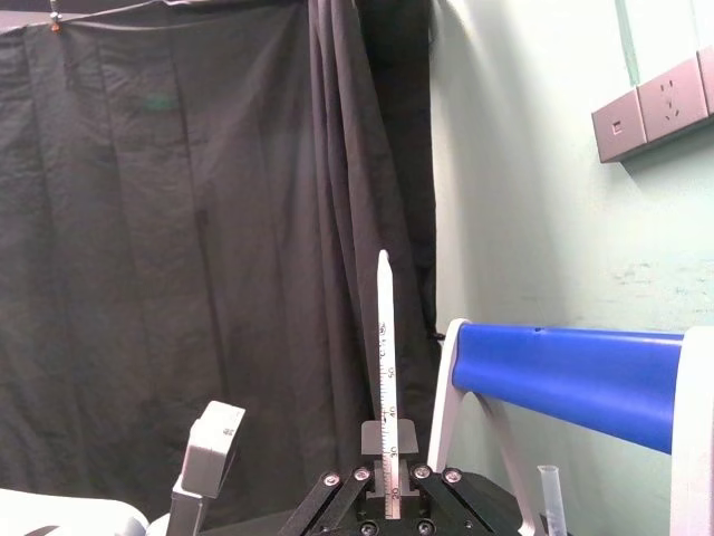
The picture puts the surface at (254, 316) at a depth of 1.16 metres.
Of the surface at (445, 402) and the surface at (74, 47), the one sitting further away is the surface at (74, 47).
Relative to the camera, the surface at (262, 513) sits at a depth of 1.14 metres.
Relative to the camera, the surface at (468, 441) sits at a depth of 1.23 metres.
